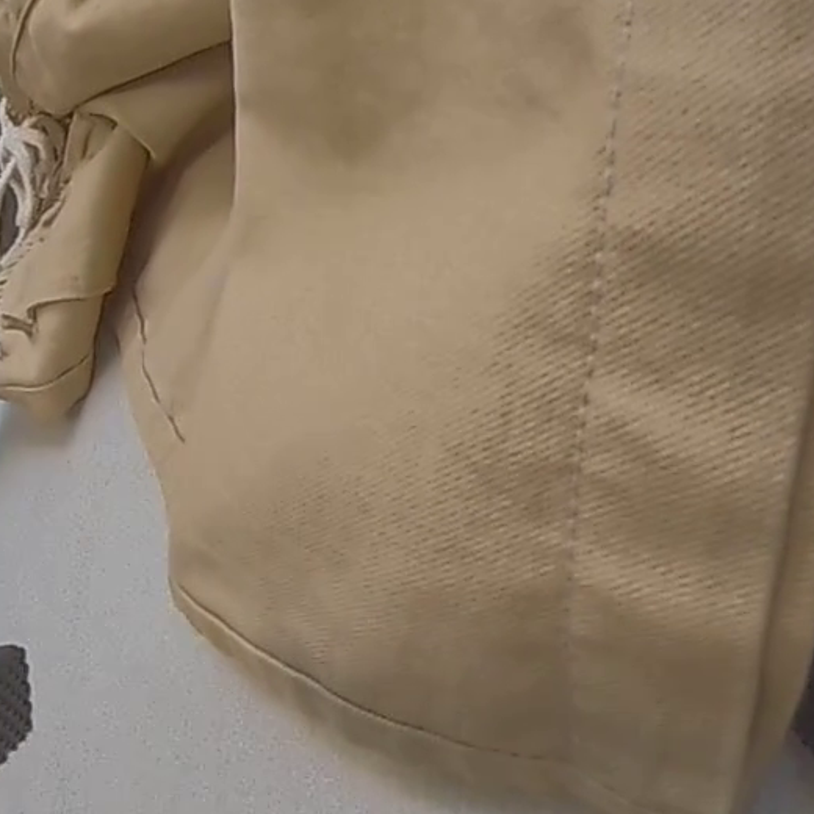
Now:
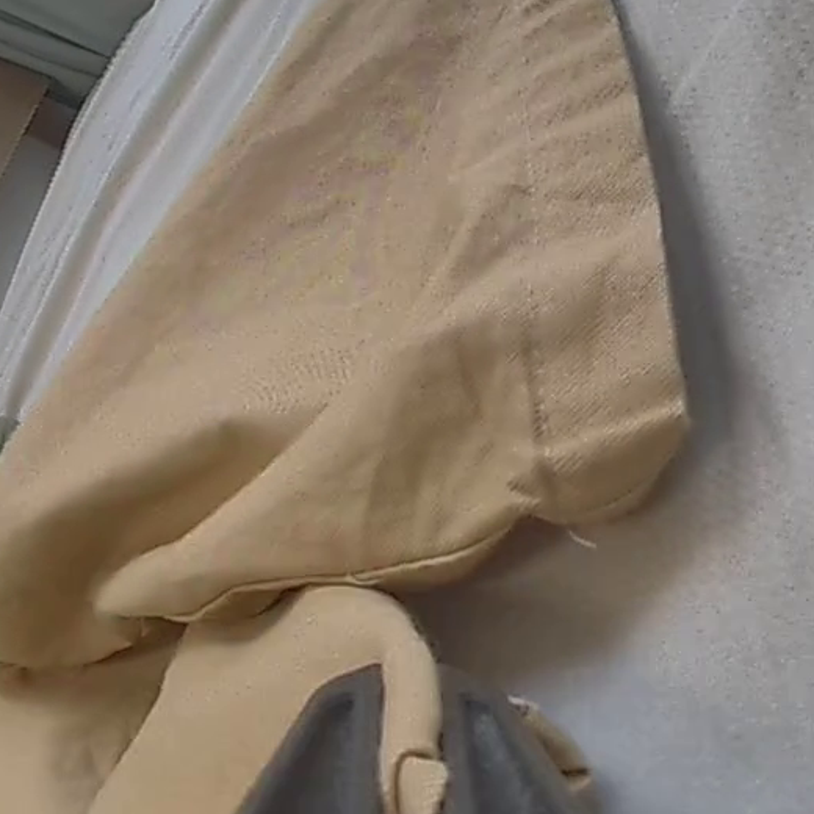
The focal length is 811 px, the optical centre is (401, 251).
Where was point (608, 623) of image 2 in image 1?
out of view
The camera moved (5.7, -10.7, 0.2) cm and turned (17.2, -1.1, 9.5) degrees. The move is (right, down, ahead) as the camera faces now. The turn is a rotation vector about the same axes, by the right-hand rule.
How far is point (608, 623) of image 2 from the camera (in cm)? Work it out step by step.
In image 1: out of view, so can't triangulate
Estimated depth ≈ 10.6 cm
